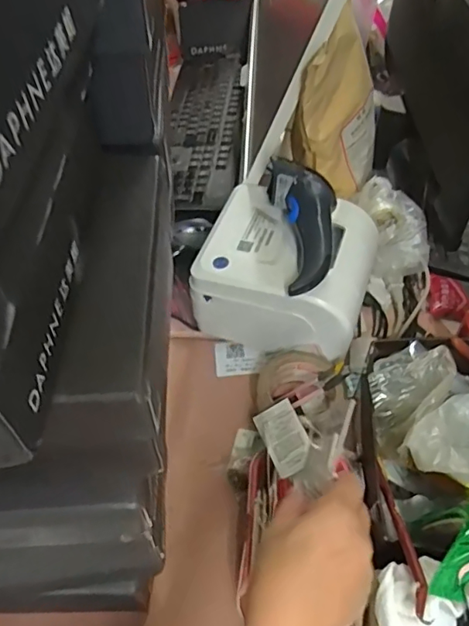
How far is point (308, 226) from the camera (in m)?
0.566
